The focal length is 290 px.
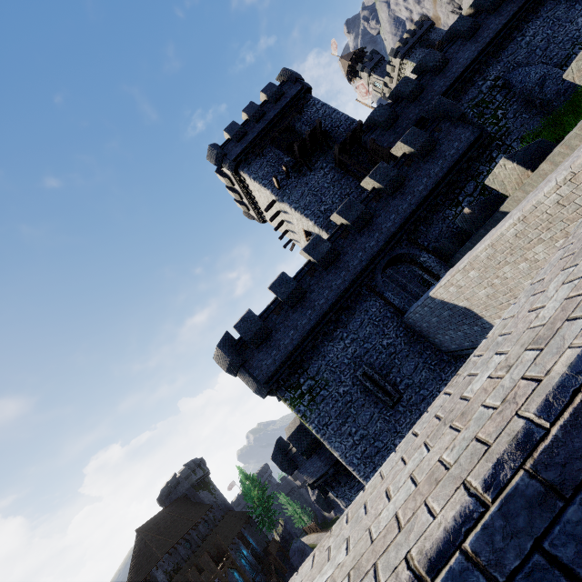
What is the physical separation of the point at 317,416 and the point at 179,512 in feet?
163

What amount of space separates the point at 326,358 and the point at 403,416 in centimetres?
479

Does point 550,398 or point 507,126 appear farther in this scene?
point 507,126

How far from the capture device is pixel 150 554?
39.3 m

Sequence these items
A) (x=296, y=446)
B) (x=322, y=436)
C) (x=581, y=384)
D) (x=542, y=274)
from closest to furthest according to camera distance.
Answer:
(x=581, y=384)
(x=542, y=274)
(x=322, y=436)
(x=296, y=446)

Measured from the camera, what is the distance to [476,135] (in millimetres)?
17453

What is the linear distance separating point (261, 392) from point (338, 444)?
4.83 m

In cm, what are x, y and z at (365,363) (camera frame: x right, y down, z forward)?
(403, 393, 1580)

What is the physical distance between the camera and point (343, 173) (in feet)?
79.5

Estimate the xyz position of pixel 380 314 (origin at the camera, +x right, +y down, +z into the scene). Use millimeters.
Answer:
(5026, 1301, 16328)

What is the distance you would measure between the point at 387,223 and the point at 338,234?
2910 millimetres

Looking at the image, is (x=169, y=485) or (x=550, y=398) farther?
(x=169, y=485)

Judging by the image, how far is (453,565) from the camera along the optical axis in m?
0.81

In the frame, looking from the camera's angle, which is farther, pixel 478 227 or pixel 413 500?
pixel 478 227

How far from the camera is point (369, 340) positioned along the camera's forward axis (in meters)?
16.1

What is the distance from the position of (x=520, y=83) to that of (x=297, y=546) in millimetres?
65058

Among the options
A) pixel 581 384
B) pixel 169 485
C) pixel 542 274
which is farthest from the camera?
pixel 169 485

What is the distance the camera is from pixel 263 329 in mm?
16391

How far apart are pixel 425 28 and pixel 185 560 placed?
10177 centimetres

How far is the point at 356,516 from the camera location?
151cm

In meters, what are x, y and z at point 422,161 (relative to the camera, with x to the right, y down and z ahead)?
(7.99, -7.88, 17.69)

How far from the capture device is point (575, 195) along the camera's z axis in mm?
4070

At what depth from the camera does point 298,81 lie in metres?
26.9
